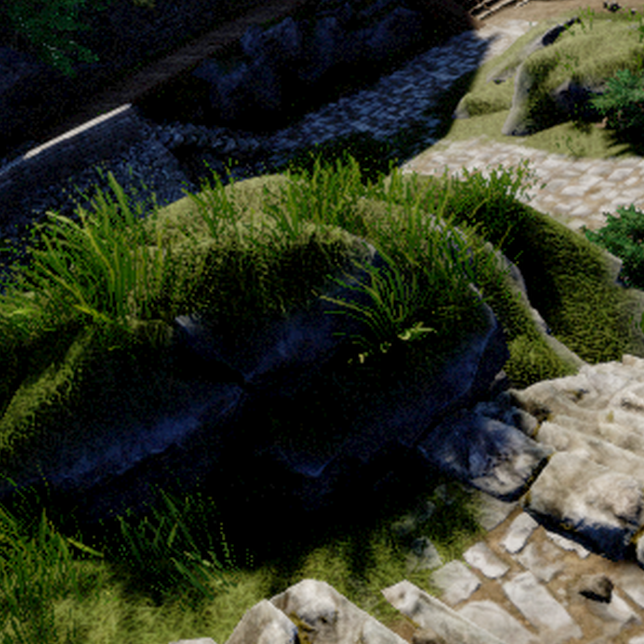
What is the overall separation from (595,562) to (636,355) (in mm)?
3476

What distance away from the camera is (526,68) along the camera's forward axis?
14.0 m

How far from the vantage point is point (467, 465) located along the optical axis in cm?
445

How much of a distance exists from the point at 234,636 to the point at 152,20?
81.0ft

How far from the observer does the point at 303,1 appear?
2154 centimetres

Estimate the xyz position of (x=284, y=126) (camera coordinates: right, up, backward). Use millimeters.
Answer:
(-1009, 5440, -19473)

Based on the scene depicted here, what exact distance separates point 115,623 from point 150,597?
255mm

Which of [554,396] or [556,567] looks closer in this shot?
[556,567]

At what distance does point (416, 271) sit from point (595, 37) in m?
11.3

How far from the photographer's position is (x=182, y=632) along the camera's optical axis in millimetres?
3716

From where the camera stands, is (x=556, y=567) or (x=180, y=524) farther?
(x=180, y=524)

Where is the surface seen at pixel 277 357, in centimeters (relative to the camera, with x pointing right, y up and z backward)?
(-29, -24, -466)

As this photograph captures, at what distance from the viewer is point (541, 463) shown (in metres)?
4.27

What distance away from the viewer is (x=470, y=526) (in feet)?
13.6

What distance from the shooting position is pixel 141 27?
24357 millimetres

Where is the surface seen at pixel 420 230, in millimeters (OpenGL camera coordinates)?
(806, 736, -5568)

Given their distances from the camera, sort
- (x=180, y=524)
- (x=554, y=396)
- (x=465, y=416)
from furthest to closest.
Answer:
(x=554, y=396), (x=465, y=416), (x=180, y=524)

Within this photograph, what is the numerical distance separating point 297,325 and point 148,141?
43.9 feet

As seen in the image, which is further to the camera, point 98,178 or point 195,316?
point 98,178

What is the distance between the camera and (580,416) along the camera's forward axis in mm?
5184

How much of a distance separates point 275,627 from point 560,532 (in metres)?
1.69

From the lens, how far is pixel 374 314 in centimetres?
468

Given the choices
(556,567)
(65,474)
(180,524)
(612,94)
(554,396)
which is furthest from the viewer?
(612,94)
